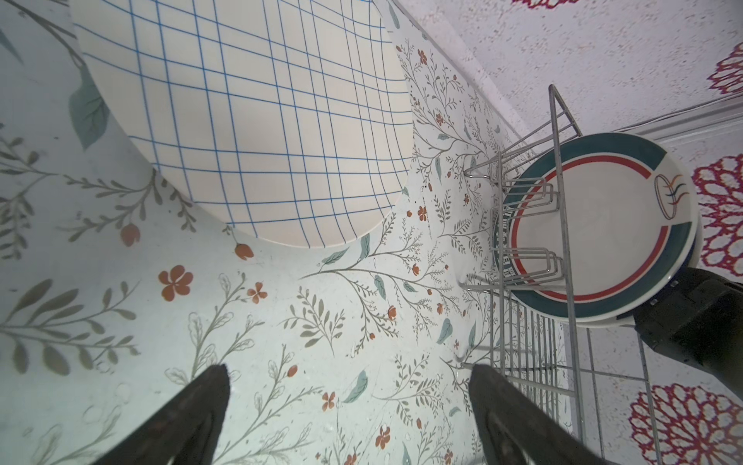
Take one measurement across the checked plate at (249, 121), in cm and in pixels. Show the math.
Real size ≈ 23.3 cm
Opposite edges: (118, 124), (411, 124)
Apparent size = 411 − 118 = 293 px
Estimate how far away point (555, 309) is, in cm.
29.3
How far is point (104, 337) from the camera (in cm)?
12.0
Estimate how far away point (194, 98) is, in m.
0.152
